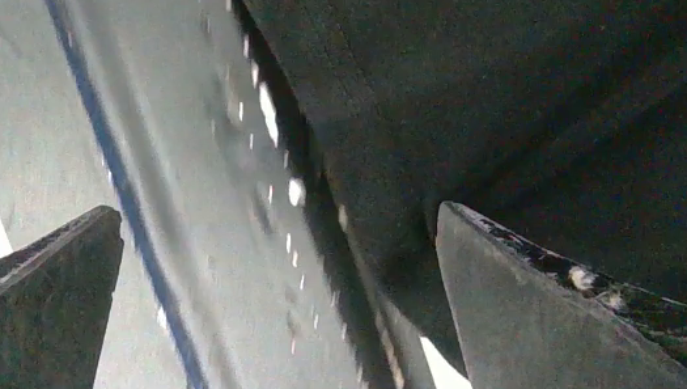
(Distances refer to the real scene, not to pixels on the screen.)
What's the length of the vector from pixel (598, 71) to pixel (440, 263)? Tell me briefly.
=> Just about 6.0 centimetres.
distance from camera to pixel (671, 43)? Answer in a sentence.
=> I'd say 13.2 centimetres.
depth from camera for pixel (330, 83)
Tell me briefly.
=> Approximately 15.4 centimetres.
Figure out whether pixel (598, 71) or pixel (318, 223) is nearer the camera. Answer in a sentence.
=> Pixel (598, 71) is closest.
